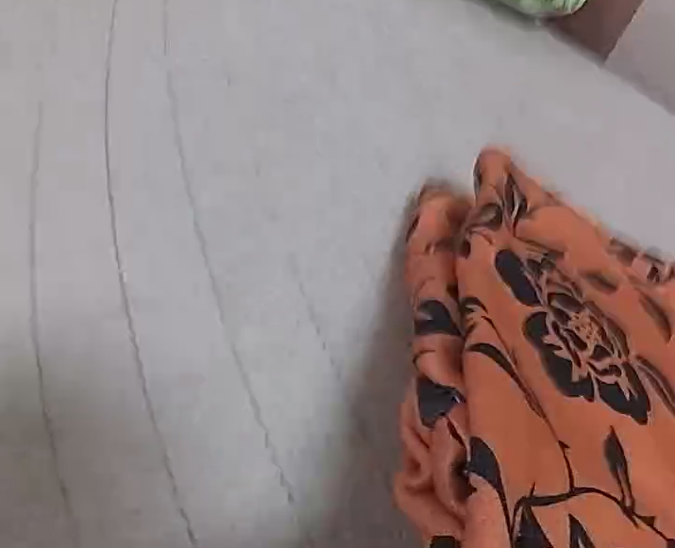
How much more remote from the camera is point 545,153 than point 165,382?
My estimate is 0.176 m.
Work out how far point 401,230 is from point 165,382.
Just about 0.124 m.
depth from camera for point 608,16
That's 0.555 m.
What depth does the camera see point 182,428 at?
About 0.164 m from the camera.
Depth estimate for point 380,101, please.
Point 380,101 sits about 0.326 m away.
